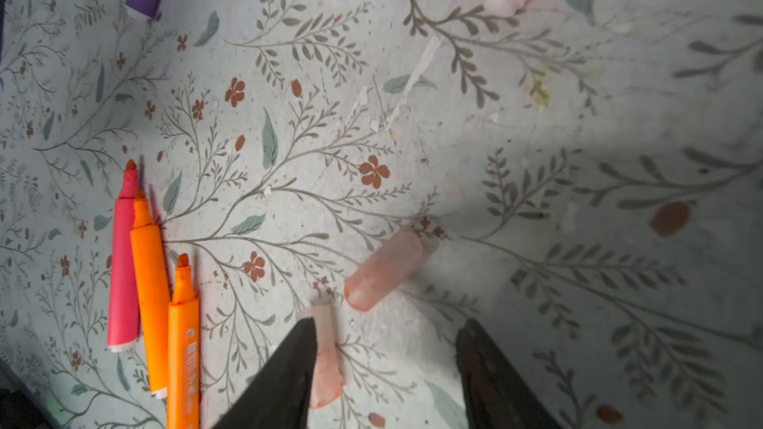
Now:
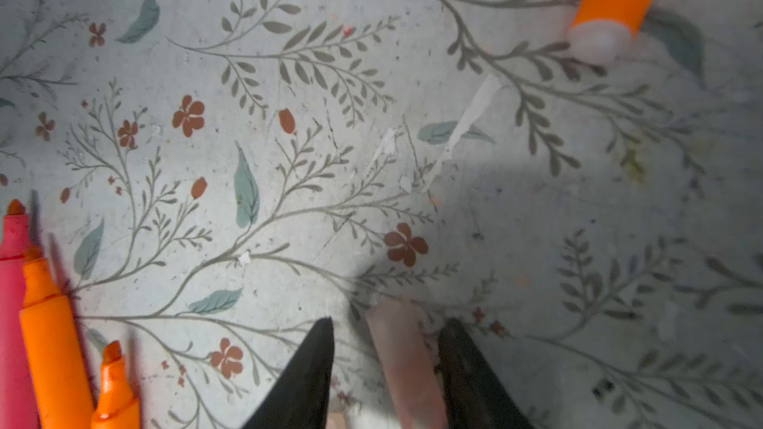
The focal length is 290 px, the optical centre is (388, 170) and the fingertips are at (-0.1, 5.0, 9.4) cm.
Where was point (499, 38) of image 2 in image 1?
[440, 7]
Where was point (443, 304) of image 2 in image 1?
[400, 216]
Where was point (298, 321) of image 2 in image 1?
[301, 235]
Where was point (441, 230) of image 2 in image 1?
[399, 158]
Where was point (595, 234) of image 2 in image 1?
[511, 151]
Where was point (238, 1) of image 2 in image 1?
[267, 6]
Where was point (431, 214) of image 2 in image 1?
[391, 146]
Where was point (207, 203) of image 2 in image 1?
[245, 153]
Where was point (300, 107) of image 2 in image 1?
[305, 77]
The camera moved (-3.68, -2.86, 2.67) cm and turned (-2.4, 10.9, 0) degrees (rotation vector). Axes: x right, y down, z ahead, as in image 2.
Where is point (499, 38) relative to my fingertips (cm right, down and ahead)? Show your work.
Match in image 1: (440, 7)
Lens distortion: small
Corrected for the turn = (440, 7) rotated by (2.4, -10.9, 0) degrees = (385, -7)
Parallax in x = 385 − 499 = -114 px
Pixels from centre = 385 − 388 = -3 px
Depth = (focal length × move right − pixels from centre × move ahead) / parallax = (290 × (-3.68) − (-3) × 2.67) / (-114) = (-1067.2 − (-8.01)) / (-114) = -1059.19 / (-114) = 9.3 cm
Right of the camera ≈ 3.6 cm
Down from the camera ≈ -4.0 cm
Offset = (right, down, depth) − fingertips = (3.6, -4.0, 9.3) − (-0.1, 5.0, 9.4) = (3.7, -9.0, -0.1) cm
If I closed now, would that point be between the fingertips? no
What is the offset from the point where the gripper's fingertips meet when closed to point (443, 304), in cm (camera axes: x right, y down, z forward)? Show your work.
Match in image 1: (400, 216)
Lens distortion: small
Corrected for the turn = (400, 216) rotated by (2.4, -10.9, 0) degrees = (345, 204)
Parallax in y = 204 − 304 = -100 px
Pixels from centre = 204 − 170 = 34 px
Depth = (focal length × move down − pixels from centre × move ahead) / parallax = (290 × (-2.86) − 34 × 2.67) / (-100) = (-829.4 − 90.78) / (-100) = -920.18 / (-100) = 9.2 cm
Right of the camera ≈ 1.7 cm
Down from the camera ≈ 4.0 cm
Offset = (right, down, depth) − fingertips = (1.7, 4.0, 9.2) − (-0.1, 5.0, 9.4) = (1.8, -1.0, -0.2) cm
If I closed now, would that point be between the fingertips? maybe
